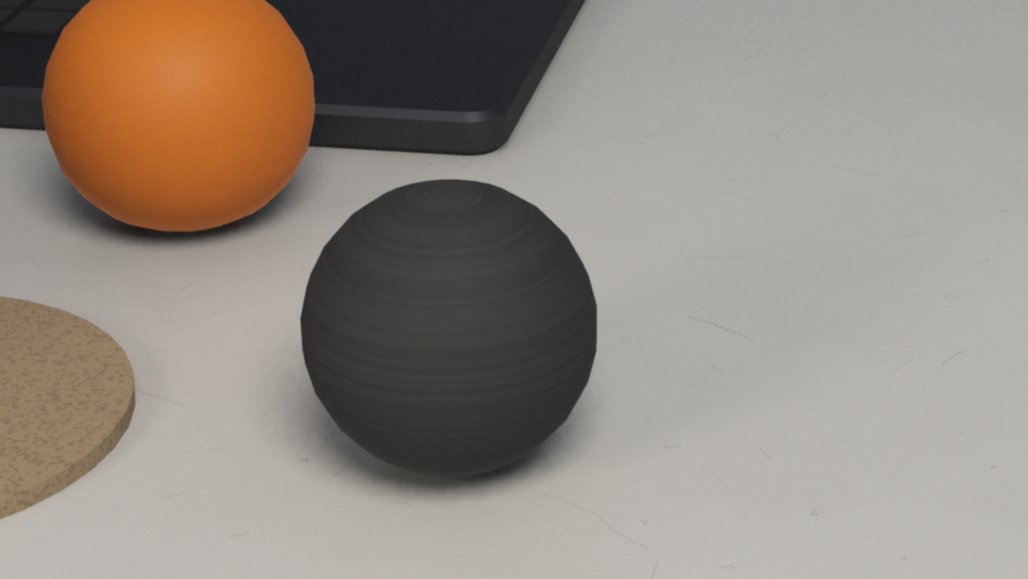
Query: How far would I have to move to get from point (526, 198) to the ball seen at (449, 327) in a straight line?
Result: ~15.9 cm
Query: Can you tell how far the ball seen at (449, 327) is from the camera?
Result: ~41.9 cm
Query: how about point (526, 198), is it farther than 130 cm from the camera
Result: No
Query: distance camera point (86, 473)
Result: ~45.7 cm
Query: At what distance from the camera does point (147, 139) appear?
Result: ~52.6 cm
